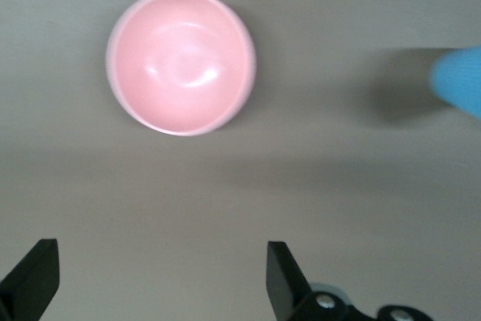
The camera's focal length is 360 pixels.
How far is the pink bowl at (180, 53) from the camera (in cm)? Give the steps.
Real span ≈ 14.0 cm
Edges: (106, 62), (255, 62)
Span in pixels = 255 - 106 = 149 px
Distance = focal length × real span / span in pixels = 360 × 14.0 / 149 = 33.8 cm
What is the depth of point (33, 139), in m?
0.423
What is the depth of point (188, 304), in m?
0.452
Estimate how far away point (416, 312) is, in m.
0.097
